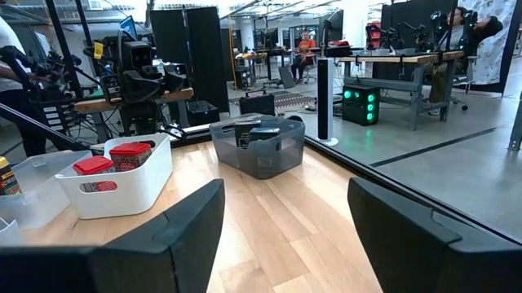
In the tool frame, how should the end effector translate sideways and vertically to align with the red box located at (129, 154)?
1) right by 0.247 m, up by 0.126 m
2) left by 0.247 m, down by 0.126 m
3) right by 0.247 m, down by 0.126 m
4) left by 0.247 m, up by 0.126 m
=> 2) left by 0.247 m, down by 0.126 m
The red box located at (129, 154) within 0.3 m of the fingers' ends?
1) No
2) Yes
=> 1) No
